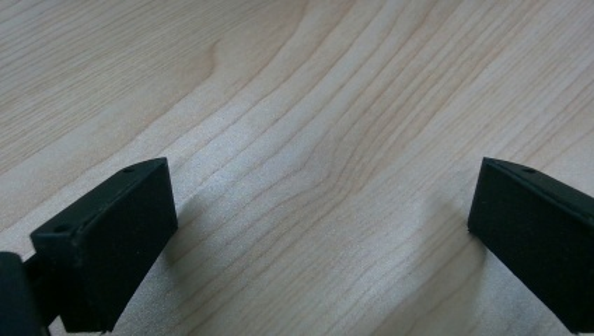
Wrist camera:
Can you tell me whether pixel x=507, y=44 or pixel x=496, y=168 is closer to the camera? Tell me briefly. The nearer one is pixel x=496, y=168.
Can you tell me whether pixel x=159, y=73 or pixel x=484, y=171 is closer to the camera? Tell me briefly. The nearer one is pixel x=484, y=171.
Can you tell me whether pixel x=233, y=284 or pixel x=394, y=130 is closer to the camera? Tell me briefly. The nearer one is pixel x=233, y=284.
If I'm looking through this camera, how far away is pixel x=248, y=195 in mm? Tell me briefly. That's 104 mm.
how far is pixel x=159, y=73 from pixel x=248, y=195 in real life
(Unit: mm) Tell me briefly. About 66 mm, straight-line.
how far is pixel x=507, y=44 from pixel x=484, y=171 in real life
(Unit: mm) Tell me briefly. 87 mm or so.
